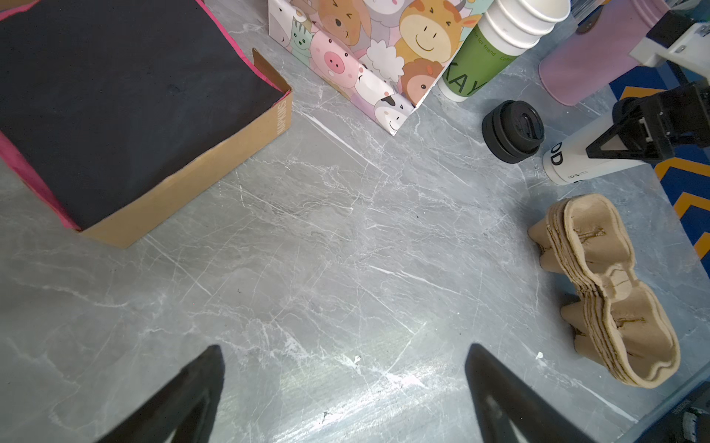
- Does the right side of the frame lie nearer to the loose black lid than the left side does?
a. no
b. yes
- b. yes
- Pushing it toward the image centre, which direction does the loose black lid go: left or right?
a. right
b. left
- b. left
